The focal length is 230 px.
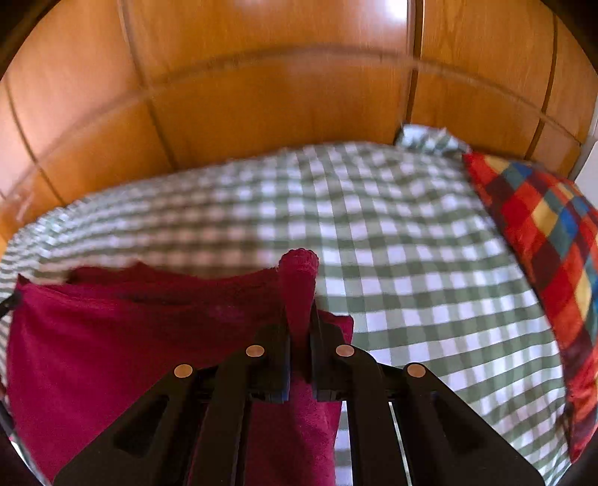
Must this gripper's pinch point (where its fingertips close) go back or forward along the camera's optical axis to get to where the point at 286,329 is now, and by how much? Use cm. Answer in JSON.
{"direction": "back", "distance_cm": 3.7}

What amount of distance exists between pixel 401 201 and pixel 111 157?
18.76 inches

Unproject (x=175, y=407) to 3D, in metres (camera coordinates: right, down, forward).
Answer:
(-0.036, 0.045, 0.049)

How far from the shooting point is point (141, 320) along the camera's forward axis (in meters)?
0.150

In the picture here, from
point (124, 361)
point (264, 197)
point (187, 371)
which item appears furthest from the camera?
point (264, 197)

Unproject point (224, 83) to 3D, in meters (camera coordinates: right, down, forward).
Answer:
(-0.101, -0.231, 0.245)

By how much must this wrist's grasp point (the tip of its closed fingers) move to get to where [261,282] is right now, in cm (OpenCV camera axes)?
(-2.8, -1.4, 4.1)

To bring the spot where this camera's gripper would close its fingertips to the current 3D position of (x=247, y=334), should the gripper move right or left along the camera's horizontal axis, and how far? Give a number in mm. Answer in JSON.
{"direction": "left", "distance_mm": 35}

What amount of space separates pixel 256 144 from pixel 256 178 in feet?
0.345

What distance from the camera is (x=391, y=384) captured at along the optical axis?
0.215 ft

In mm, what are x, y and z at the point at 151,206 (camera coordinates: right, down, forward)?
(-191, -59, 254)

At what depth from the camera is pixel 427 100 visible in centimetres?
26.6

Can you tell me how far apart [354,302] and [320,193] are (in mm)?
122

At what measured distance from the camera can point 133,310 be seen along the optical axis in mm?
153

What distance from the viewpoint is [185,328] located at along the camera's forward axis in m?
0.148

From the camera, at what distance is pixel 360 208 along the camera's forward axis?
0.223 m

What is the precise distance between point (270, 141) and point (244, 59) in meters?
0.140

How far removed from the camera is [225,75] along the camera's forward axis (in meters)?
0.235

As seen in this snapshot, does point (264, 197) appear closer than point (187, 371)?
No

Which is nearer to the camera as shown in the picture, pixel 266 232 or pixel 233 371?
pixel 233 371

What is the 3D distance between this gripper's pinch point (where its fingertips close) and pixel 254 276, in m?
0.059

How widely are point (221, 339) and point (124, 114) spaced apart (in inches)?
14.70

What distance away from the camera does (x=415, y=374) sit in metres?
0.062

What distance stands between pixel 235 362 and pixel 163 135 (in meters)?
0.370

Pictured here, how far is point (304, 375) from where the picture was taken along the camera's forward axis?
0.094m

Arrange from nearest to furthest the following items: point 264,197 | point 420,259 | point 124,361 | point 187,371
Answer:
point 187,371 < point 124,361 < point 420,259 < point 264,197

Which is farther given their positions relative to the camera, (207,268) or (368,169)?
(368,169)
